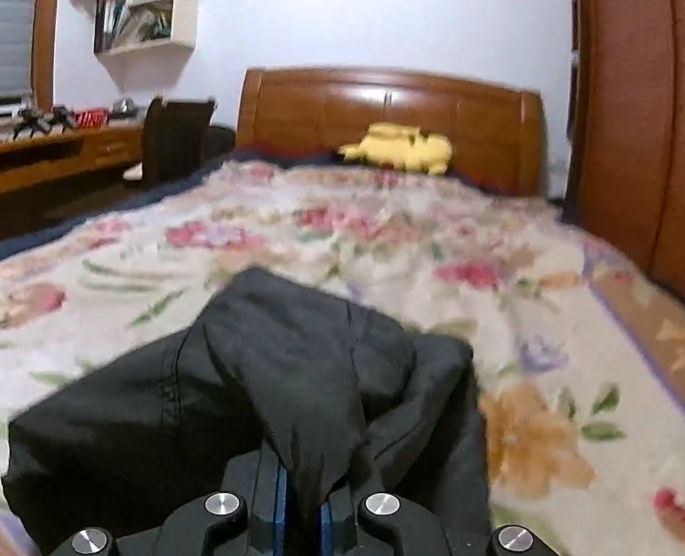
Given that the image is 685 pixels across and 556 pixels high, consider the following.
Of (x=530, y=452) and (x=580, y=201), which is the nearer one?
(x=530, y=452)

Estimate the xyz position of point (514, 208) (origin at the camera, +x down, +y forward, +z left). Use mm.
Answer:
(-221, 1294, -541)

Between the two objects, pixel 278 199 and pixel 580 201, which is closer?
pixel 278 199

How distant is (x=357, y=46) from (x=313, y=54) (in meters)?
0.21

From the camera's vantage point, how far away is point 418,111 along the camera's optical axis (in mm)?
1770

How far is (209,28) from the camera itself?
1.89 metres

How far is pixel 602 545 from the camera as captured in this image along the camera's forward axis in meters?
0.17

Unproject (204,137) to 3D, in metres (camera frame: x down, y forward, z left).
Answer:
(-0.584, 1.675, 0.555)

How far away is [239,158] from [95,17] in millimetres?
1223

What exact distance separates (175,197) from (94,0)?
1.57 m

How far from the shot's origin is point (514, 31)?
5.385 ft

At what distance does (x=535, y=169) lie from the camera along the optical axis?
171.5cm

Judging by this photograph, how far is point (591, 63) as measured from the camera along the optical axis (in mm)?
1274

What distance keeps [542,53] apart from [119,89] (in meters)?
2.18

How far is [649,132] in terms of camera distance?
0.89 m

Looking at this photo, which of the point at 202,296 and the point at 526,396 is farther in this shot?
the point at 202,296

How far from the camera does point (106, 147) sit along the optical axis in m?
1.63

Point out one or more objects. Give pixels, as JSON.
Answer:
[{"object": "garment", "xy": [304, 387]}]
